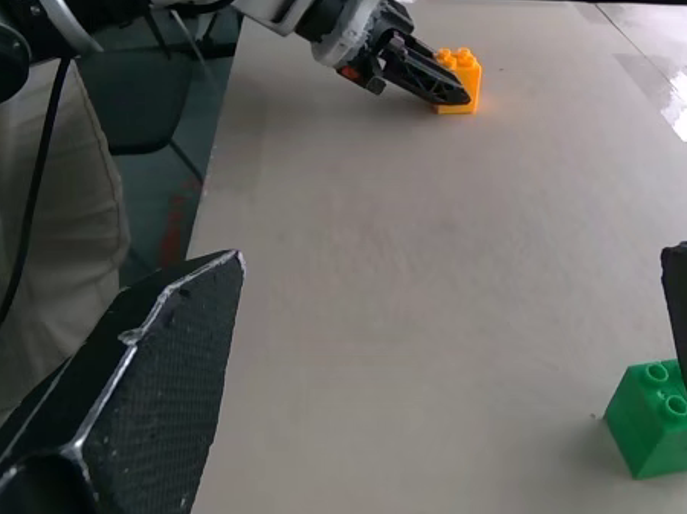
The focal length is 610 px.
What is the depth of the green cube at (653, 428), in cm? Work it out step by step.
Real span ~ 4.7 cm
Edges: (634, 367), (667, 473)
Apparent span = sqrt((667 - 634)**2 + (473 - 367)**2) = 111 px
Distance from the camera = focal length * real span / apparent span = 610 * 4.7 / 111 = 25.8 cm
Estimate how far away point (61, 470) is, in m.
0.06
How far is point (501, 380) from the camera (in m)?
0.28
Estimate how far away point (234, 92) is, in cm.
47.0
